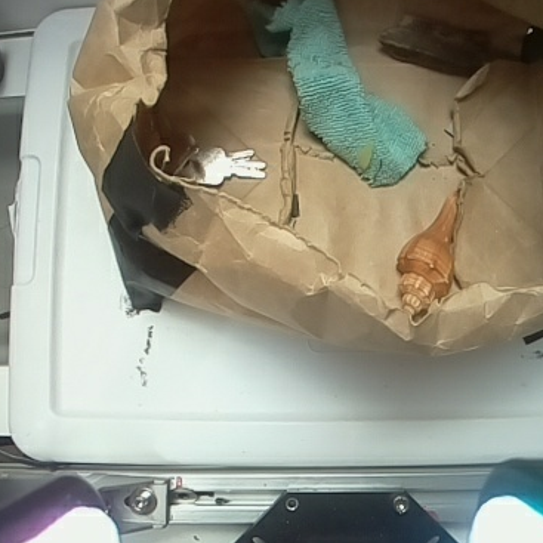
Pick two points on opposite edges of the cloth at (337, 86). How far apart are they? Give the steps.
Actual size ≈ 12.1 cm
Endpoints: (284, 2), (397, 181)
Size in pixels = √((397 − 284)² + (181 − 2)²) = 212 px
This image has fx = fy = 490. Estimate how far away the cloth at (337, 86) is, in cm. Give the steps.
Depth = focal length × actual size ÷ size in pixels = 490 × 12.1 ÷ 212 = 28.0 cm
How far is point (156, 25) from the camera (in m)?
0.20
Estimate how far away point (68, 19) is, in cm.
32.0
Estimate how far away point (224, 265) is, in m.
0.18
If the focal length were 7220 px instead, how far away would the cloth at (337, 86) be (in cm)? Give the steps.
Depth = focal length × actual size ÷ size in pixels = 7220 × 12.1 ÷ 212 = 412.1 cm
